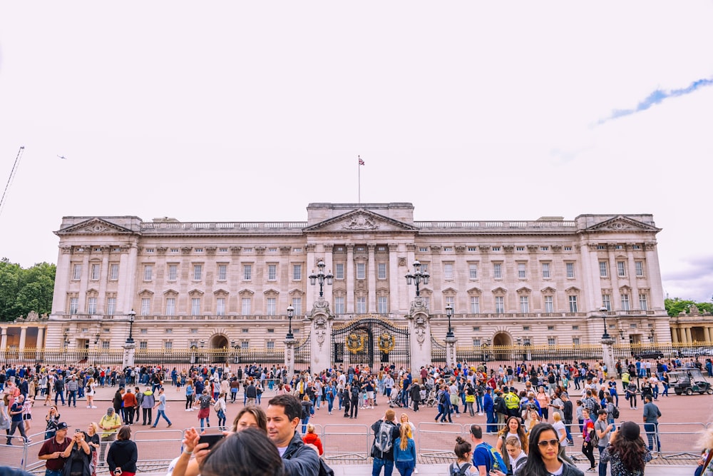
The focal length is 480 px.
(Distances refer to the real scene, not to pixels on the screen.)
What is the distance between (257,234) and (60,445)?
5192 centimetres

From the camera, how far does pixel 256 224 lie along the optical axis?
61281 millimetres

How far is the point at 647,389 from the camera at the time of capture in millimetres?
17500

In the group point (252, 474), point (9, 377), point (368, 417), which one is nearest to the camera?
point (252, 474)

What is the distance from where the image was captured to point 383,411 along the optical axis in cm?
2412

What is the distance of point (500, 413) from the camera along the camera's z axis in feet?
56.0

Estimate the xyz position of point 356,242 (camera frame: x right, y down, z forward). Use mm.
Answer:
(-43, 605, 58344)

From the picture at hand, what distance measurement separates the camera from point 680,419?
65.8 ft

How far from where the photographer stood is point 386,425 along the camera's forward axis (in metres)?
10.4

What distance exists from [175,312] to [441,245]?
33.7 metres

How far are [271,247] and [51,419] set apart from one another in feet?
153

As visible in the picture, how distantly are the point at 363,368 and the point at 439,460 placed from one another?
2062 centimetres

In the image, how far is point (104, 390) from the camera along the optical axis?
3359cm

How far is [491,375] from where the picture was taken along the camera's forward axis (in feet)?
95.6

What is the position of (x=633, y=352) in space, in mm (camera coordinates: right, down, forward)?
(28162, 11671, 48906)

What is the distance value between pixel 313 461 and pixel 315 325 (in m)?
29.5

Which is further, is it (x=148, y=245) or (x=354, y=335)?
(x=148, y=245)

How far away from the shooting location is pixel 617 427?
11711 millimetres

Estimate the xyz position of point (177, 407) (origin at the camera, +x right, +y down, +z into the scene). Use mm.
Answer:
(-9485, 8974, 25547)

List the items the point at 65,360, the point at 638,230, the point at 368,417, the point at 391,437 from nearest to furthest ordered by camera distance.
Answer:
the point at 391,437, the point at 368,417, the point at 65,360, the point at 638,230

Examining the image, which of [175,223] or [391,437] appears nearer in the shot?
[391,437]

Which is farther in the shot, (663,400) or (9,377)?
(9,377)

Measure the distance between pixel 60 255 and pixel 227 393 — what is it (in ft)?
132
